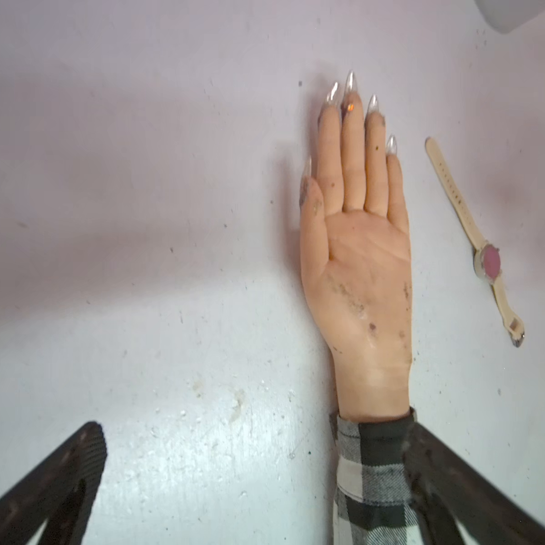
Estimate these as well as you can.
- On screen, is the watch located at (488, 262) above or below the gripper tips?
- In the 2D image, the watch located at (488, 262) is above the gripper tips.
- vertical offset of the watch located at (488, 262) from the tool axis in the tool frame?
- Move the gripper 3.8cm down.
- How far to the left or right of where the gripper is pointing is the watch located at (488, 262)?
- My estimate is 23.0cm to the right.
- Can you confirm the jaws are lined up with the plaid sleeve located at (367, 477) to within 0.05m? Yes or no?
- no
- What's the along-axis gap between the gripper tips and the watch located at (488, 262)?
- About 19.9cm.
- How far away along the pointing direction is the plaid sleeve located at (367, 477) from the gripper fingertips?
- 4.7cm ahead.
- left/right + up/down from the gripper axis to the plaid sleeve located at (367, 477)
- Shift 7.2cm to the right and 9.9cm down.
